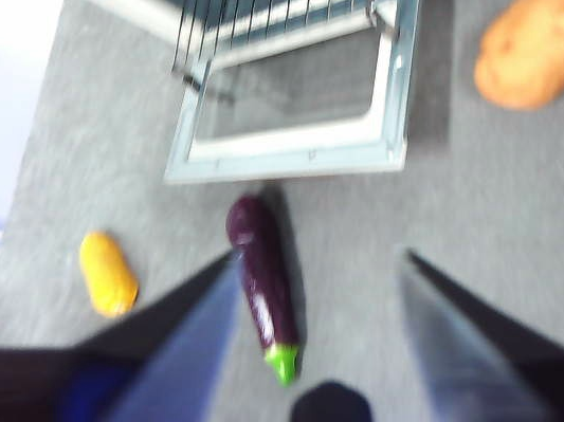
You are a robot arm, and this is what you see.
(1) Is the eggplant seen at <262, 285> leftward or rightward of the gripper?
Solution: left
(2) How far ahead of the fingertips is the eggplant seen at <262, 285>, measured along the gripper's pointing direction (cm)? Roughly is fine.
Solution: 24 centimetres
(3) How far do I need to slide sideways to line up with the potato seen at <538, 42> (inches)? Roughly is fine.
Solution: right 5 inches
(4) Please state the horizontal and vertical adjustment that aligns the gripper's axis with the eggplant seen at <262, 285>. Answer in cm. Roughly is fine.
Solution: left 5 centimetres, then down 18 centimetres
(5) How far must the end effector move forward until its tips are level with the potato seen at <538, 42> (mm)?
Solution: 198 millimetres
